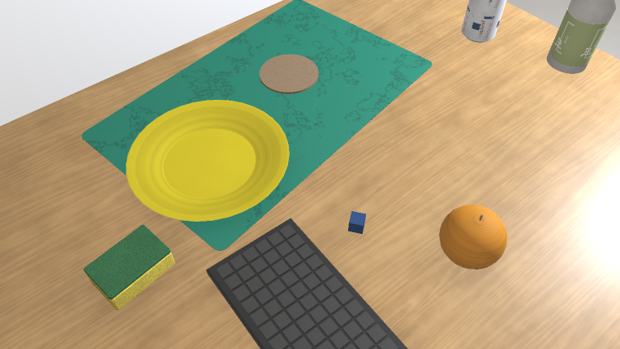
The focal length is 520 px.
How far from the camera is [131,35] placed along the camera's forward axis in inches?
47.39

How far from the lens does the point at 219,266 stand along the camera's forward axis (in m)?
0.648

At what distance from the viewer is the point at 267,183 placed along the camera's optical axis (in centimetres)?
73.1

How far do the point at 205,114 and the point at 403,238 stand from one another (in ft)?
1.193

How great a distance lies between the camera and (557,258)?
0.675 metres

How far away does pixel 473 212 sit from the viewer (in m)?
0.632

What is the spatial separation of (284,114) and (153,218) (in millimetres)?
267

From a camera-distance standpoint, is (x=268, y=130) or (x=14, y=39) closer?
(x=268, y=130)

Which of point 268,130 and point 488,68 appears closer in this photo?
point 268,130

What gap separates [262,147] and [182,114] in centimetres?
14.6

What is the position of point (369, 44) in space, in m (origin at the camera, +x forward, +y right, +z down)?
(0.962, 0.110, -0.240)

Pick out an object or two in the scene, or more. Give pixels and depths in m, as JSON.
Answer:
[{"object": "block", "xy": [356, 222], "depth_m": 0.685}, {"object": "plate", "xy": [207, 160], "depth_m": 0.772}, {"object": "sponge", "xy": [130, 266], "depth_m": 0.623}, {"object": "bottle", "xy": [583, 24], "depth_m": 0.839}]

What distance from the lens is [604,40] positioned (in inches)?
86.37

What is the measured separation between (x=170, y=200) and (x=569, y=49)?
69.2 centimetres

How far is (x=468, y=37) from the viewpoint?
963 mm

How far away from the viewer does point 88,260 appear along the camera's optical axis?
0.667 m

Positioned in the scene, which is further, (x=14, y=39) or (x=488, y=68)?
(x=14, y=39)

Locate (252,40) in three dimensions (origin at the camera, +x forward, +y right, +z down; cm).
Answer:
(96.8, -10.7, -24.9)
